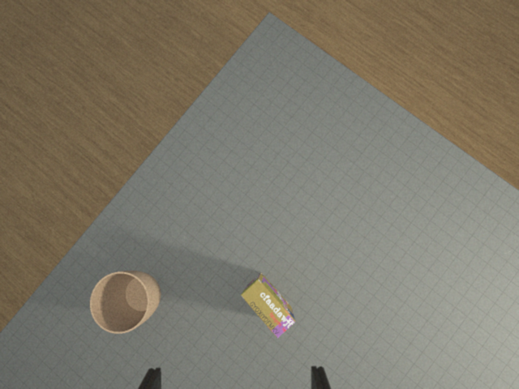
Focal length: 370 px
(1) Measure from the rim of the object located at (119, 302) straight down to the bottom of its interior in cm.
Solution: 8.3 cm
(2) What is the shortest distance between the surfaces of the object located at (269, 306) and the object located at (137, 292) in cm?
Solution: 11.8 cm
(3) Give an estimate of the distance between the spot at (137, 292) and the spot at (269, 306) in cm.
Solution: 22.3 cm
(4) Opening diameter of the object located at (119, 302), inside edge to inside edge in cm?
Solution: 7.3 cm
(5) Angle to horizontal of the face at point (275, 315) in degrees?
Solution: 0 deg
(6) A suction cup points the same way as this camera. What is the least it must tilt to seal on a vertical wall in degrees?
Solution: 82 deg
